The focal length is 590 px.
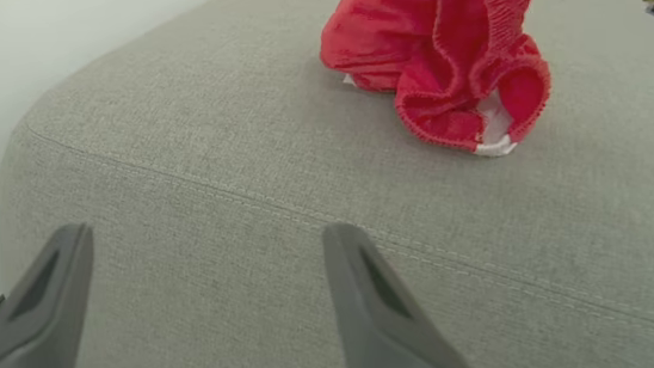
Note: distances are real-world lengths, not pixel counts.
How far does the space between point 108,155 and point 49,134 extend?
0.057 meters

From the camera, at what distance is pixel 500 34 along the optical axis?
13.15 inches

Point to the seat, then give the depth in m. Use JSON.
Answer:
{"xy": [411, 249], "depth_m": 0.334}

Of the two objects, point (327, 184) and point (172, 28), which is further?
point (172, 28)

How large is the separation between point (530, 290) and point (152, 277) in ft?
0.724

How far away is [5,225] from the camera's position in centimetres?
40.8

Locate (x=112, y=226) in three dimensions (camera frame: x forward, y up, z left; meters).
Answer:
(0.371, -0.029, 0.142)

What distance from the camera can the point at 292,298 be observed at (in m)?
0.345

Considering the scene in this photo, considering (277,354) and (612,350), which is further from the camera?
(277,354)

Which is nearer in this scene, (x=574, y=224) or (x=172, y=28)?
(x=574, y=224)

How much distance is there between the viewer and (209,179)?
0.360m

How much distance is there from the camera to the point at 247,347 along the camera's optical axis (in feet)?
1.186

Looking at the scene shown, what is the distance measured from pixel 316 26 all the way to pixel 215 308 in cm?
27.6

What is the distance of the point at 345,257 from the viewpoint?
100 mm

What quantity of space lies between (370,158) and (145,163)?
0.474 ft

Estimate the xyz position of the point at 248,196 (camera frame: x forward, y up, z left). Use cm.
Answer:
(35.3, -0.8, 4.8)

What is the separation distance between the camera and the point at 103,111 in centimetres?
39.7

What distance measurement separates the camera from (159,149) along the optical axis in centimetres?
37.2
